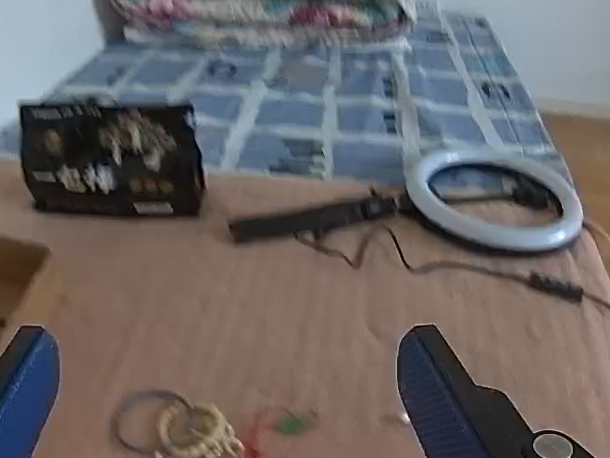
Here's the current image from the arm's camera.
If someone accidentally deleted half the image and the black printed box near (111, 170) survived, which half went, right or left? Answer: Right.
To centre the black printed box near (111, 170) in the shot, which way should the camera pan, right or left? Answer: Left.
